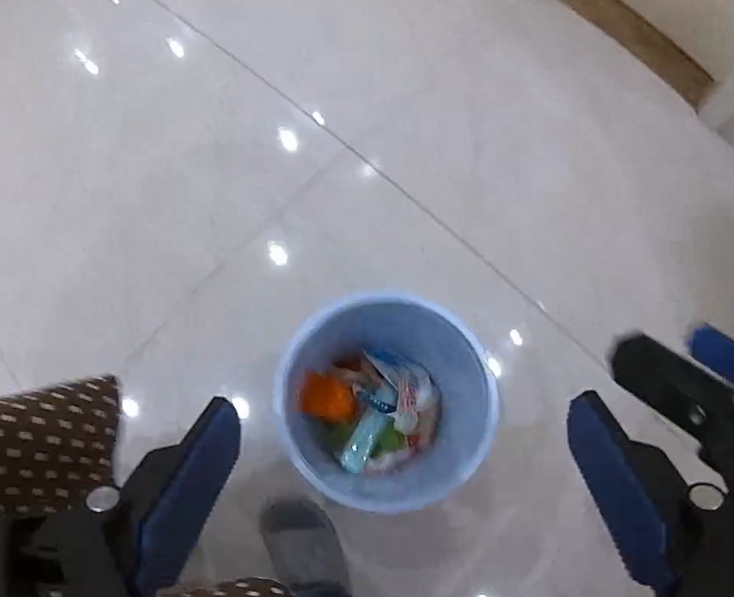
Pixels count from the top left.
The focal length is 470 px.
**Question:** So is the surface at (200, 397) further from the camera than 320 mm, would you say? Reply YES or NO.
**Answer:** YES

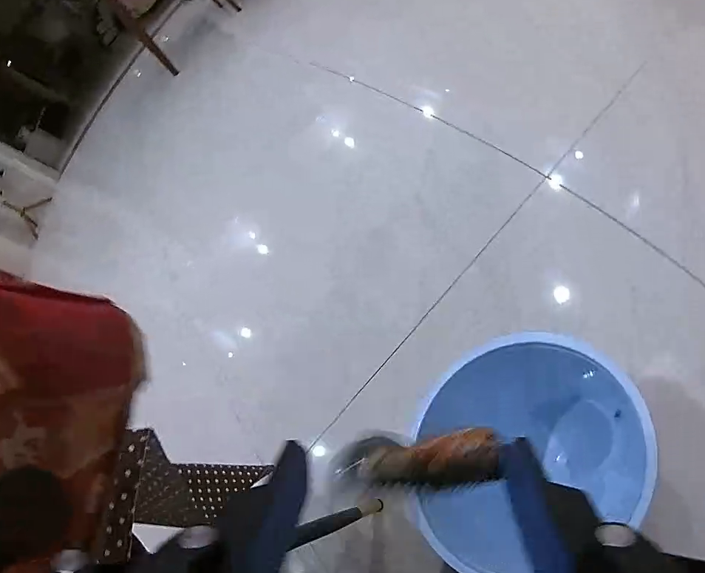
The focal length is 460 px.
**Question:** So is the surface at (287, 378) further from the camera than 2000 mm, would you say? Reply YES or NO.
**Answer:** NO

